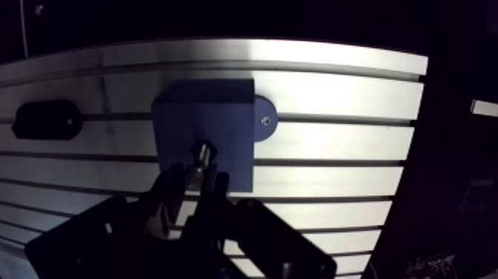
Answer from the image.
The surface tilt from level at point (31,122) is 13 degrees.
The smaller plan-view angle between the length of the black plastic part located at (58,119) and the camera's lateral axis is 3 degrees.
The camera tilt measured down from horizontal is 64 degrees.
